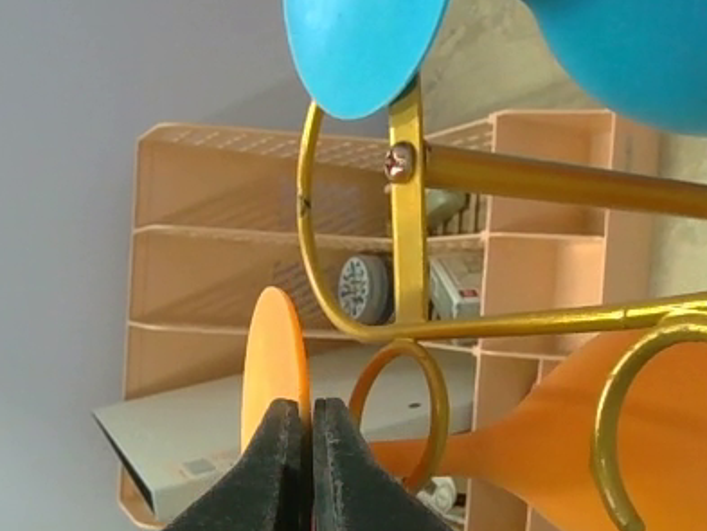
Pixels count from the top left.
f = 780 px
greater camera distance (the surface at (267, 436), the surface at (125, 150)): The surface at (125, 150).
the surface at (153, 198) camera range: 678mm.
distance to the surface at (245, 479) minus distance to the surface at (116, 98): -630mm.
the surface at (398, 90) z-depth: 168mm.
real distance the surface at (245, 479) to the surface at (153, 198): 607mm.
